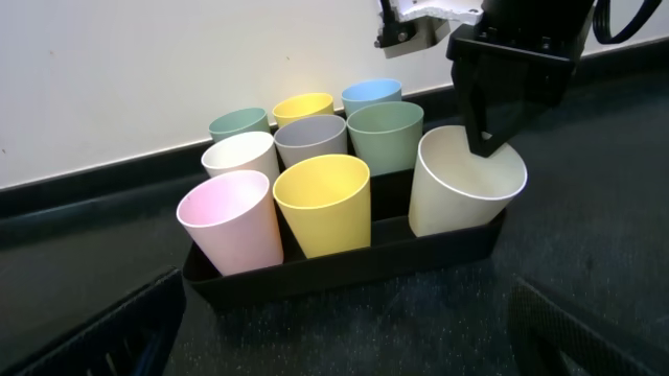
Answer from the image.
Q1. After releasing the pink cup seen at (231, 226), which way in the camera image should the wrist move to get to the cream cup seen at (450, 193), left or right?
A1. right

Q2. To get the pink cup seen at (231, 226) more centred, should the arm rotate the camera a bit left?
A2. yes

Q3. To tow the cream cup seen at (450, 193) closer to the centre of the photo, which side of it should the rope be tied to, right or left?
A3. left

